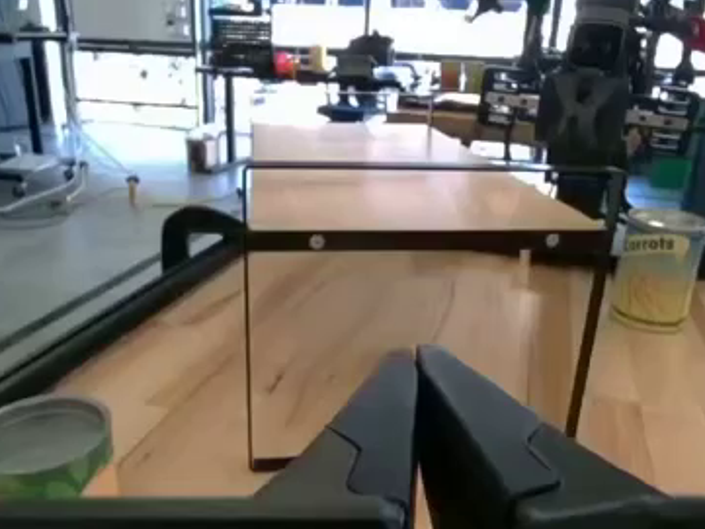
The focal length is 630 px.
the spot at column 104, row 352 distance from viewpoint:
0.50 m
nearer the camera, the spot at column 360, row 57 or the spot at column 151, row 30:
the spot at column 360, row 57
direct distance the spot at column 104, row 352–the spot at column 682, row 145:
0.51 m
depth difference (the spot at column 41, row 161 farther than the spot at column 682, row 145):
3.16 m
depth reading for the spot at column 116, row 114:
4.54 m
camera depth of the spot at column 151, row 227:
3.58 m
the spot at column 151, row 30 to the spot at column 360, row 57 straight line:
1.60 m
